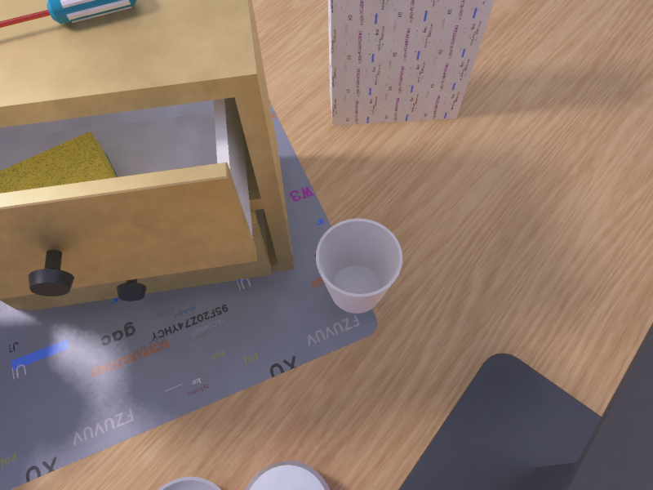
Is the cup @ (358, 263) farther from the camera than the spot at pixel (108, 100), or is it the other way around? Answer: The cup @ (358, 263) is farther.
what depth is the spot at pixel (80, 458) at Answer: Somewhere near 488 millimetres.
How far does the spot at pixel (196, 480) lie from the point of view of this shot? Answer: 460 millimetres or so.
